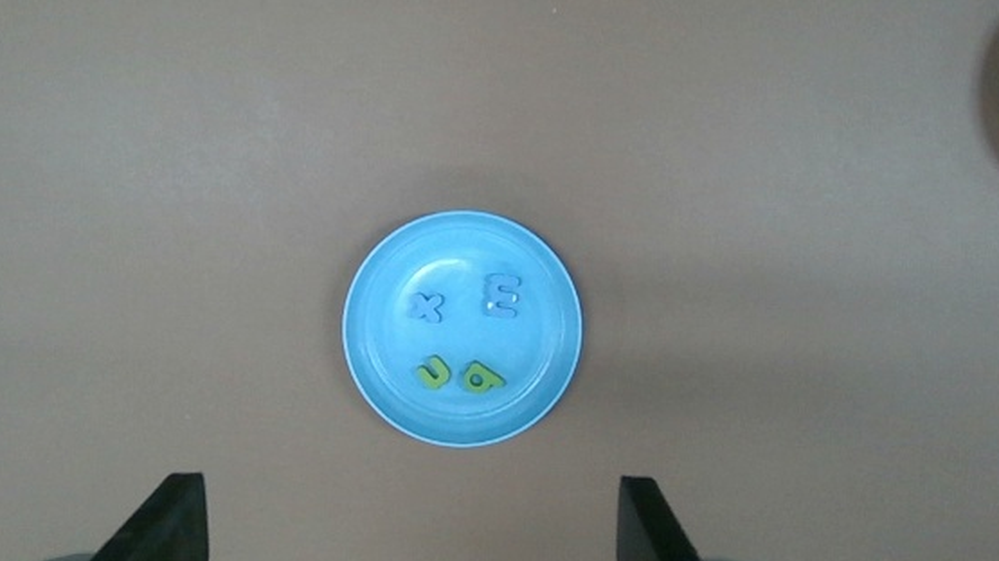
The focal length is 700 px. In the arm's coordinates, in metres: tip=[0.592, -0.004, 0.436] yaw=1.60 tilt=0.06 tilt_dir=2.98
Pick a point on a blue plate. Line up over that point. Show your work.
Blue plate: at (463, 315)
Where the gripper would land: (439, 312)
Offset right in the picture ≈ 0.021 m
Offset up in the picture ≈ -0.004 m
Picture right, in the arm's axes = (cos(yaw), sin(yaw)) = (cos(1.60), sin(1.60)) = (-0.029, 1.000)
Picture up, in the arm's axes = (-sin(yaw), cos(yaw)) = (-1.000, -0.029)
Move = offset right · picture right + offset up · picture up = 0.021 · (-0.029, 1.000) + (-0.004) · (-1.000, -0.029) = (0.003, 0.021) m
Target = tip + move = (0.592, -0.004) + (0.003, 0.021) = (0.595, 0.017) m
Distance to move = √(0.003² + 0.021²) = 0.021 m
Lined up to begin with (within 0.02 m)? 0.021 ≥ 0.02, so no
